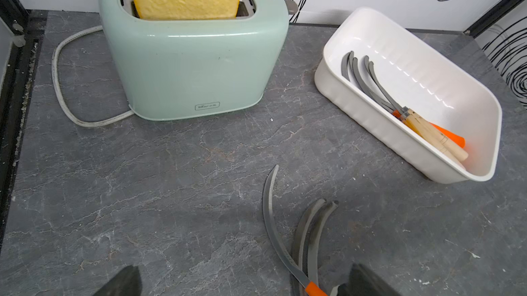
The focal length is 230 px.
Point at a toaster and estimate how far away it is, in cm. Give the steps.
Location: (195, 68)
Opposite edges: (107, 40), (282, 45)
Size in pixels = sqrt((282 - 107)^2 + (45 - 40)^2) = 175 px
Physical size: about 20.5 cm
Depth = focal length * physical size / size in pixels = 230 * 20.5 / 175 = 26.9 cm
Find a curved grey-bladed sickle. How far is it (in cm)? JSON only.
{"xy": [267, 198], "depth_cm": 35.6}
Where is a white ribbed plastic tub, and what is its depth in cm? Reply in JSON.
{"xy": [426, 83], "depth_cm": 52.8}
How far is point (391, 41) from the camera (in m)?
0.52
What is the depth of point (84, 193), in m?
0.30
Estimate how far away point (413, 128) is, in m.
0.44
